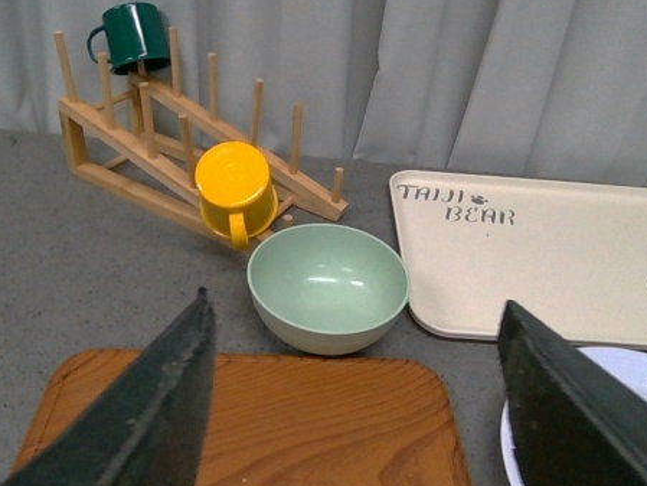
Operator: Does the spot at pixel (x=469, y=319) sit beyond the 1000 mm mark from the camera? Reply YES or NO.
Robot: NO
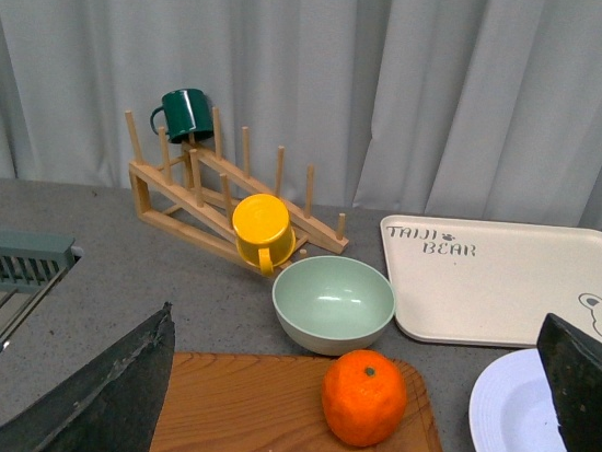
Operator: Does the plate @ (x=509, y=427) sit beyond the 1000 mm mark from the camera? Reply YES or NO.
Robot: NO
